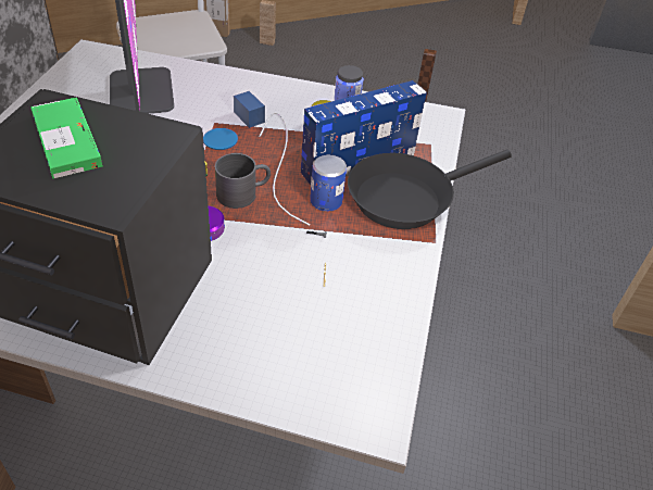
* **the point at 271,102 depth from viewpoint:** 1.78 m.
* **the pan at 406,188 range from camera:** 1.56 m.
* **range to the box at 363,126:** 1.49 m.
* **range delta the point at 411,152 minus the point at 15,293:** 0.51 m.
